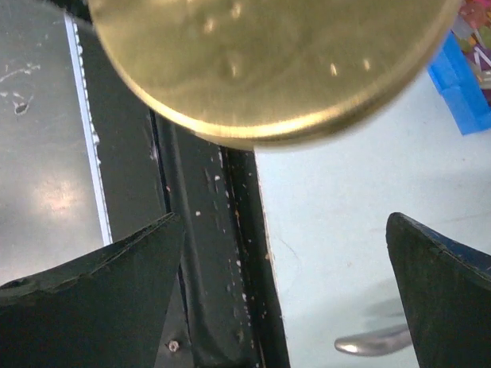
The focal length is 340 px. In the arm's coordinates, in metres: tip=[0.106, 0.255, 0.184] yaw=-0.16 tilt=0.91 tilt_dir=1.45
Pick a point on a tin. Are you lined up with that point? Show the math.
Tin: pixel (263, 51)
Going straight down, the gripper lands at: (295, 200)
Offset right in the image ≈ 0.002 m
Offset up in the image ≈ 0.041 m
Image right, in the arm's axes = (cos(yaw), sin(yaw)) = (cos(-0.16), sin(-0.16)) = (0.987, -0.159)
Image up, in the arm's axes = (-sin(yaw), cos(yaw)) = (0.159, 0.987)
Move = offset right × image right + offset up × image up = 0.002 × (0.987, -0.159) + 0.041 × (0.159, 0.987) = (0.008, 0.040) m
New position = tip + move = (0.106, 0.255) + (0.008, 0.040) = (0.114, 0.295) m
Distance to move = √(0.008² + 0.040²) = 0.041 m
Lined up (within 0.02 m)? 0.041 ≥ 0.02, so no
